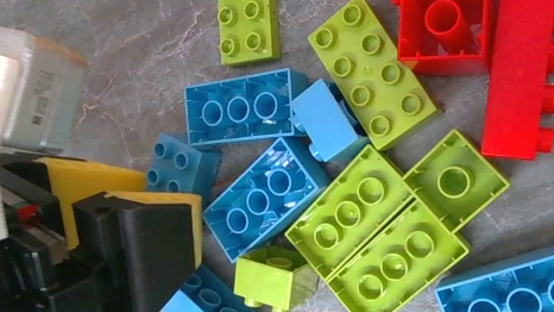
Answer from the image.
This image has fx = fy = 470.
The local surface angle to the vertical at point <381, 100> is 88 deg.
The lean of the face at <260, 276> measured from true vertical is 84 deg.
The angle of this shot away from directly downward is 30 deg.
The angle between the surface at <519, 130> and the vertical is 89 deg.
